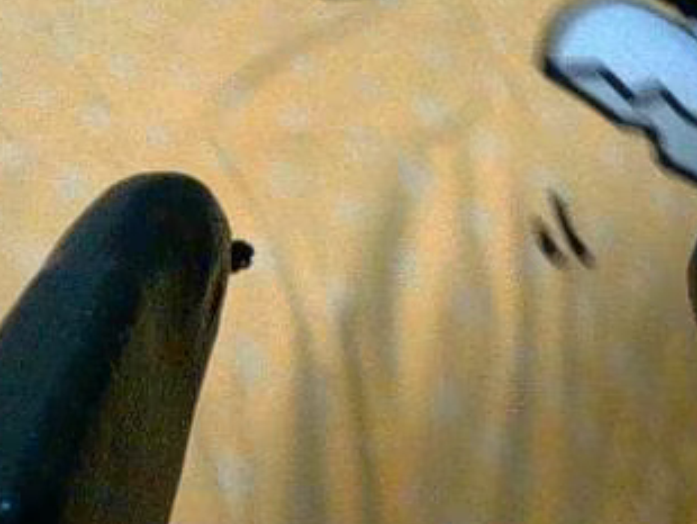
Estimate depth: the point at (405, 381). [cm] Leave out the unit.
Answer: 26.3
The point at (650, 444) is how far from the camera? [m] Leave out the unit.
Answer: 0.326
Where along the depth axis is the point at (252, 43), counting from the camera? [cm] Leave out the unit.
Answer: 32.4
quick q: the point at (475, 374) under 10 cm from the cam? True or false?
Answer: False
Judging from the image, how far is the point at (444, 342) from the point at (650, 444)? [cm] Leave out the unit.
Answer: 10.6
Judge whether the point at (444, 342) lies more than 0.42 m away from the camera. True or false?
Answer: False
